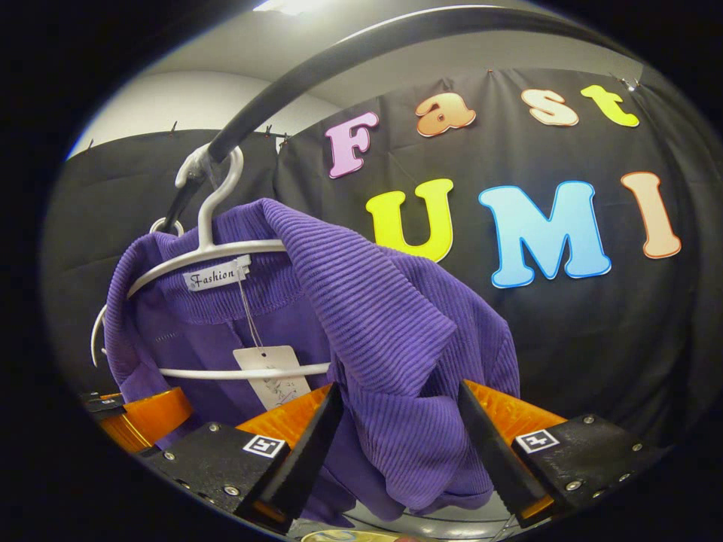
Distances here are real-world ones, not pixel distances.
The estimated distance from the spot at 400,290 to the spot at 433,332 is 1.2 inches.
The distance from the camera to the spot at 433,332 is 4.6 inches.
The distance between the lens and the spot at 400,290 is 4.7 inches.
